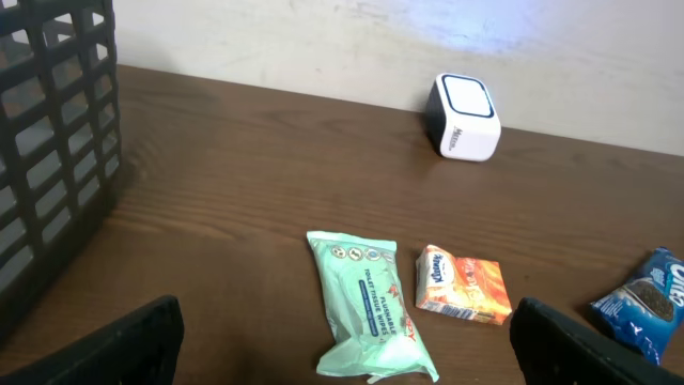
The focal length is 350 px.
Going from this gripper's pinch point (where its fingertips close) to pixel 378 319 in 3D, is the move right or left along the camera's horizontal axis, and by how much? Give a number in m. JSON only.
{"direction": "right", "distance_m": 0.026}

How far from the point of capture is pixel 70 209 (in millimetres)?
239

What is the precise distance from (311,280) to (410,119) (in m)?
0.390

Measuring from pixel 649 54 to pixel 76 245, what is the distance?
86.2cm

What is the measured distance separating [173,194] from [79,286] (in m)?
0.118

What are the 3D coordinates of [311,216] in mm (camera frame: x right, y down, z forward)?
(-34, 24, 361)

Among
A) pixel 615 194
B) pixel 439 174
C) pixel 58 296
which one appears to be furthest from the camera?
pixel 615 194

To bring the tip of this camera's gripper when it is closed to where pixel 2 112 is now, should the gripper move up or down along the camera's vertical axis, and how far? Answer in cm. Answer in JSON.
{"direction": "up", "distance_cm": 7.2}

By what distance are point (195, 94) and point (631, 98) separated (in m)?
0.780

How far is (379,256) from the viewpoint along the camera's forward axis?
30.3cm

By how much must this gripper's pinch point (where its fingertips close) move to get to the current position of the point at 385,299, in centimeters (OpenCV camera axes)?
(3.2, 4.7, 16.9)

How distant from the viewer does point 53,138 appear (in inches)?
7.98

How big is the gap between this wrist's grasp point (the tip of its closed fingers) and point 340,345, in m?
0.162

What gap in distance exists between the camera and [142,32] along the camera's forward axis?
52.8 centimetres

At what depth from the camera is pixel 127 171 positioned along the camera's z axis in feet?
1.178

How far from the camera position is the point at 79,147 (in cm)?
23.2

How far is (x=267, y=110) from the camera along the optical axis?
52.2 cm

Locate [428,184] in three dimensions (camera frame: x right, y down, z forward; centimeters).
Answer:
(10.8, -1.2, 45.2)

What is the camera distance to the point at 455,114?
19.17 inches

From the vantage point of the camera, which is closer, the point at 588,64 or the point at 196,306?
the point at 196,306

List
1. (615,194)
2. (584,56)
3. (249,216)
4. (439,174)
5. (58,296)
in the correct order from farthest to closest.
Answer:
(584,56) → (615,194) → (439,174) → (249,216) → (58,296)

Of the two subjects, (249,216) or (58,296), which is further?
(249,216)

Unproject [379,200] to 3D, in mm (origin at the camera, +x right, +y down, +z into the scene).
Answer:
(41, 8, 405)

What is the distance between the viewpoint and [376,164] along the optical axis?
0.465m

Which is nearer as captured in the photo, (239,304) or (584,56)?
(239,304)

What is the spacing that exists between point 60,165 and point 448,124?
43.1 cm

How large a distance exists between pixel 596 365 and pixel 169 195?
35.9cm
